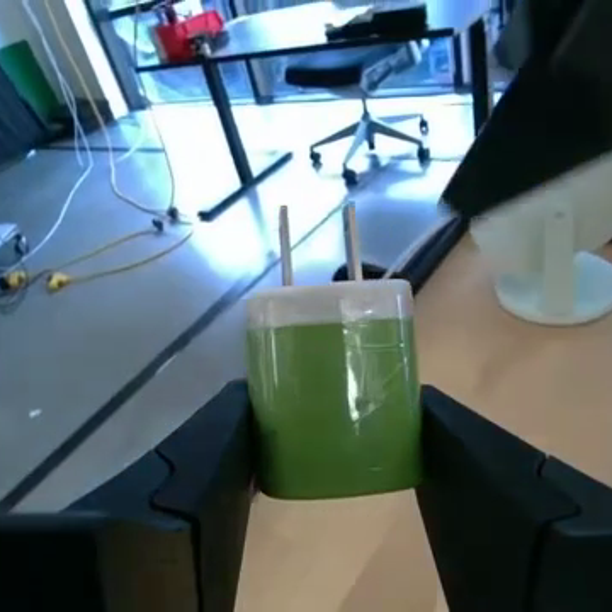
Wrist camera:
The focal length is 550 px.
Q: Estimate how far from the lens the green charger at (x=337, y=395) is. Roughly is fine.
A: 9 centimeters, roughly.
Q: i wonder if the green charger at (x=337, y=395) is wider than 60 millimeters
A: No.
